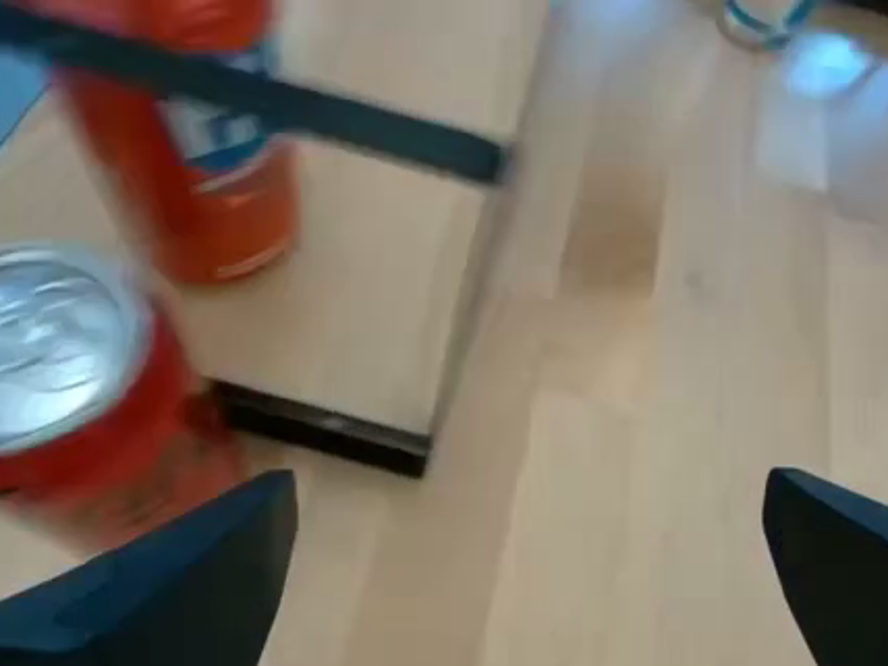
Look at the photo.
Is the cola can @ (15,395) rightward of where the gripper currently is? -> no
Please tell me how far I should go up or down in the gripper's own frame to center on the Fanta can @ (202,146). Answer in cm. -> up by 5.3 cm
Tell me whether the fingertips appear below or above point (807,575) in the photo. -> above
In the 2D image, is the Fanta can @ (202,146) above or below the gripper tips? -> above
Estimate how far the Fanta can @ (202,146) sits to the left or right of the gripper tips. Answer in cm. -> left by 8.2 cm
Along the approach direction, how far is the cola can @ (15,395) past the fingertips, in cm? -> 3.8 cm
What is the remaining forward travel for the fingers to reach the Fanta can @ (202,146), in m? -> 0.102 m
